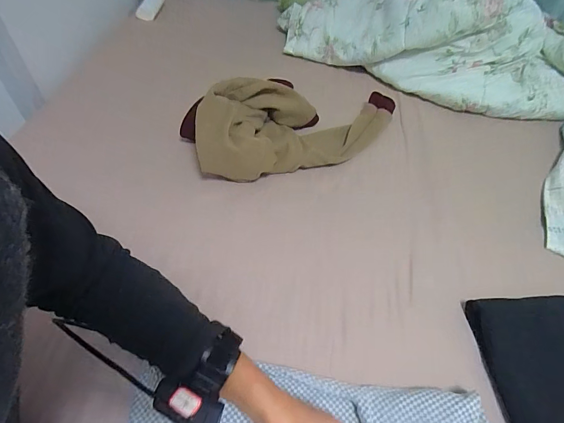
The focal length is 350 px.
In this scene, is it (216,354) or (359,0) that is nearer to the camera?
(216,354)

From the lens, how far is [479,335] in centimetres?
51.9

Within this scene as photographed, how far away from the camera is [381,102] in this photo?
859 millimetres

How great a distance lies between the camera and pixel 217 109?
0.66 meters

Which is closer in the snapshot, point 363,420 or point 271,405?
point 271,405

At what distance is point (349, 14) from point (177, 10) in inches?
24.86

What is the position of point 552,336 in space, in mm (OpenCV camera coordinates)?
(408, 189, 512)

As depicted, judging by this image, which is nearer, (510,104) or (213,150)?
(213,150)

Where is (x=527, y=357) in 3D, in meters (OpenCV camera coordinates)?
(0.358, 0.212, 0.495)

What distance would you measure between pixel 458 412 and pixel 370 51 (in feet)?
2.77

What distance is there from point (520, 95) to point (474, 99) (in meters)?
0.10

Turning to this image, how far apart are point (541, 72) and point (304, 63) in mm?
631

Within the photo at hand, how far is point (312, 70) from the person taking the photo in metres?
1.07

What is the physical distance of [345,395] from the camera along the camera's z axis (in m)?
0.46

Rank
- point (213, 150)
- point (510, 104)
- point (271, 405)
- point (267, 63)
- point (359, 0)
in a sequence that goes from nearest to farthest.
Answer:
point (271, 405) < point (213, 150) < point (510, 104) < point (359, 0) < point (267, 63)

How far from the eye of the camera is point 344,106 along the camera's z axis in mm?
1092

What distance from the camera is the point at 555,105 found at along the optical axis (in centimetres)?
83.7

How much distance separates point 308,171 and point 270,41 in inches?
24.00

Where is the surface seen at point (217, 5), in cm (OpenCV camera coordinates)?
(-22.7, -72.9, 123.3)

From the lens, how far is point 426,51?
866mm

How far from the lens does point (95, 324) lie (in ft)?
1.23

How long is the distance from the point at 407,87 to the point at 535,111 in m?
0.31

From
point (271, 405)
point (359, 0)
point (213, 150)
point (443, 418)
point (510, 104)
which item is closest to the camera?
point (271, 405)
